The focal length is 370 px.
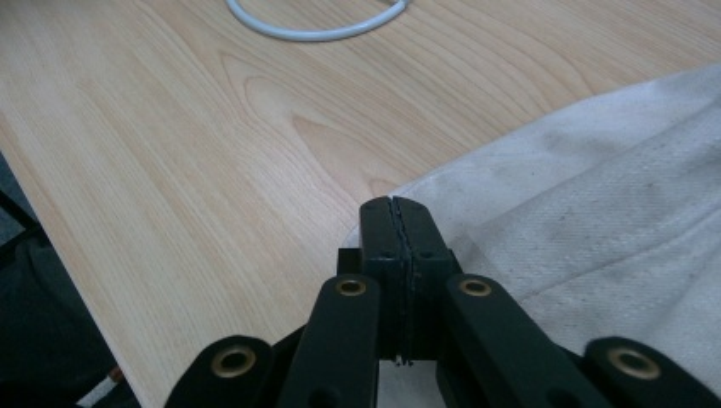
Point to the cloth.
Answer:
(596, 196)

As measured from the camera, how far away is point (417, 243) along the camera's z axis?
86 millimetres

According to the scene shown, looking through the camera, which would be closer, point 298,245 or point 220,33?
point 298,245

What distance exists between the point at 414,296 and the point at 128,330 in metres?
0.139

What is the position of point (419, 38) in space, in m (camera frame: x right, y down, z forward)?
(0.035, -0.098, 0.217)

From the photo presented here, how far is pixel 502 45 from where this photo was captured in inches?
8.29

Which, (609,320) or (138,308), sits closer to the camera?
(609,320)

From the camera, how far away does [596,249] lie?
0.455ft

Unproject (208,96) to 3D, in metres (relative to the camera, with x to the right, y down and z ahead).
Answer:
(-0.086, -0.061, 0.210)

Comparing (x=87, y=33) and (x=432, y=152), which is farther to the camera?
(x=87, y=33)

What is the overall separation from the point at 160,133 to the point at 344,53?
112 mm

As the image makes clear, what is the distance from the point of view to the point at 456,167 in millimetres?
174

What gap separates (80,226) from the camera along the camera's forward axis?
0.180 metres

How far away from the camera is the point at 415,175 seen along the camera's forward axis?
0.583 ft

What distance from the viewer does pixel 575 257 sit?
0.140 meters

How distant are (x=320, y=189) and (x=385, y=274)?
0.338 ft

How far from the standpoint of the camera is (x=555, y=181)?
16.5cm

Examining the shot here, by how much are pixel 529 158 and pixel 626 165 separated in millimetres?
38
